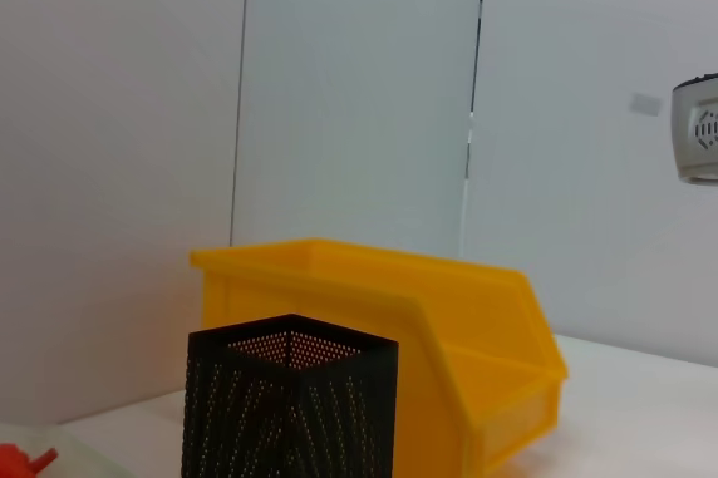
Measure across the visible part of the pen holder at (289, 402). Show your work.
Real size ≈ 9.6 cm
Opposite edges: (185, 396), (396, 396)
Apparent size = 396 - 185 = 211 px
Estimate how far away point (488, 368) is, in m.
0.517
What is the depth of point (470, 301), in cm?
53.1
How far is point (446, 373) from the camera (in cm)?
39.9
